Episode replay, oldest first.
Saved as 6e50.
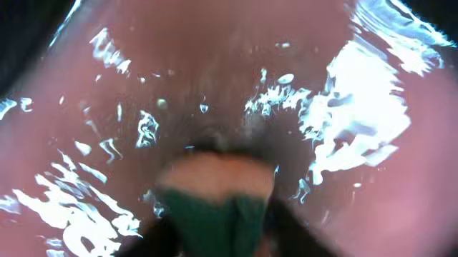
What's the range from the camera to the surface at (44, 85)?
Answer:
8.7 centimetres
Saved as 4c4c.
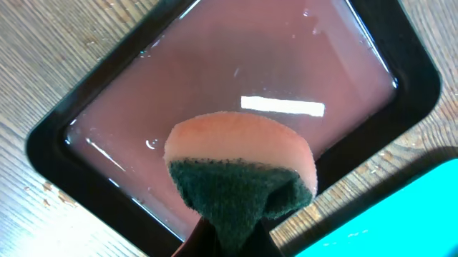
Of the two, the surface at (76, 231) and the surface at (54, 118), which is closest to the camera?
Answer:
the surface at (54, 118)
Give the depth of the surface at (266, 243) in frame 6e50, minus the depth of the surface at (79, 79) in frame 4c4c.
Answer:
-11.6 centimetres
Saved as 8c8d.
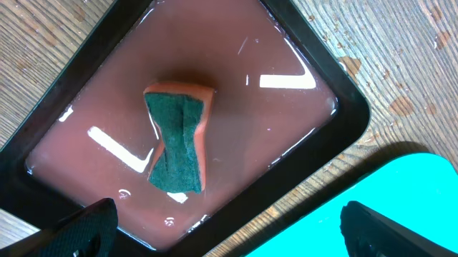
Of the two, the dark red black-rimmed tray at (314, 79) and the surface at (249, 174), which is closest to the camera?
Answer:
the dark red black-rimmed tray at (314, 79)
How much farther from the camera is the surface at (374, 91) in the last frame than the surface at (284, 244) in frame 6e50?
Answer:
14.3 centimetres
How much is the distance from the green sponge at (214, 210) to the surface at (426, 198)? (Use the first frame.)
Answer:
9.1 centimetres
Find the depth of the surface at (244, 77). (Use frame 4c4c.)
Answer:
19.9 centimetres
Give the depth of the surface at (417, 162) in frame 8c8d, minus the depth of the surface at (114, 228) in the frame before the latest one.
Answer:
4.4 centimetres
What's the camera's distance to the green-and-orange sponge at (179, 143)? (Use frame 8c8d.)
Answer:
18.7 centimetres
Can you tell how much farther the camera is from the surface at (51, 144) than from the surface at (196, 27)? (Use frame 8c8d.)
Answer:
3.0 centimetres
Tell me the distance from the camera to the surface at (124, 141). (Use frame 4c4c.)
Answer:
20.6 centimetres
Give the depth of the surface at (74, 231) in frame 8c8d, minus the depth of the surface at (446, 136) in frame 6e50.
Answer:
-2.2 centimetres
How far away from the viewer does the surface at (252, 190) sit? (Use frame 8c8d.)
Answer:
23.1 centimetres
